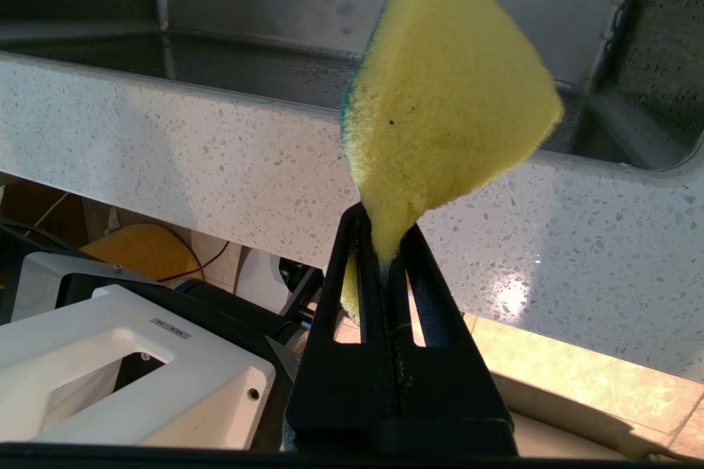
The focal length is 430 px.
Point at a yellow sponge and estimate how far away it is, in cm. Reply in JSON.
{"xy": [453, 108], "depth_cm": 10.1}
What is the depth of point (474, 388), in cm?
7.3
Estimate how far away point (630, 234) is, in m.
0.214
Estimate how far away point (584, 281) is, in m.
0.231
